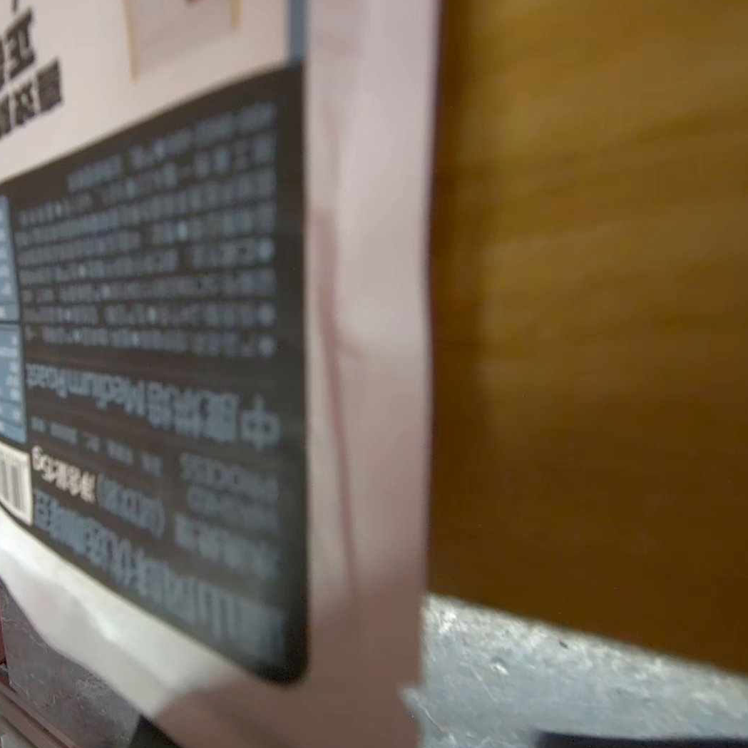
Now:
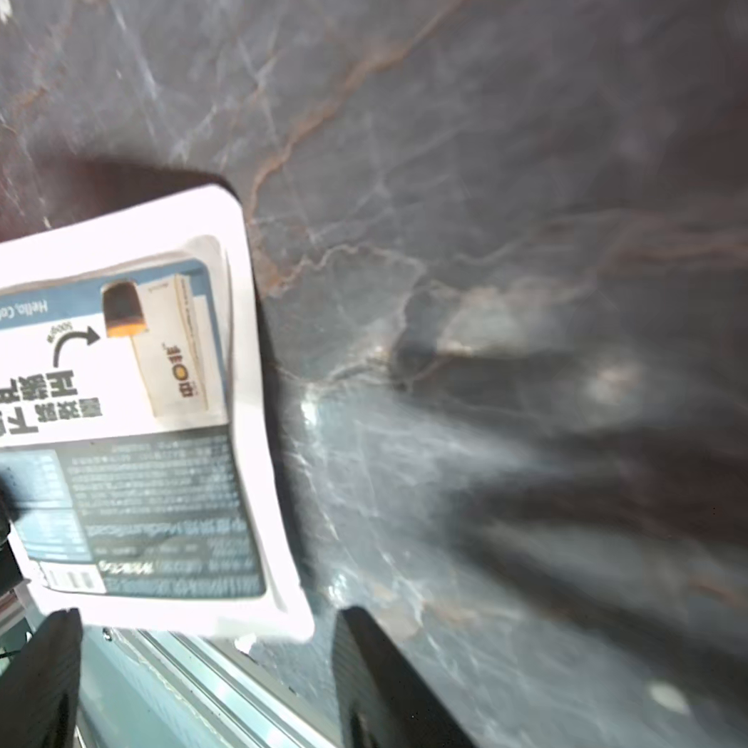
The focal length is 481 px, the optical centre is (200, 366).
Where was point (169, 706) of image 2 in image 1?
out of view
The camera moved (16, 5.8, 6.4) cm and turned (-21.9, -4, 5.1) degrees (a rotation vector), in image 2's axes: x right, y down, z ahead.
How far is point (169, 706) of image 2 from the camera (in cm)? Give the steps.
In image 1: out of view, so can't triangulate
Estimated depth ≈ 31.4 cm
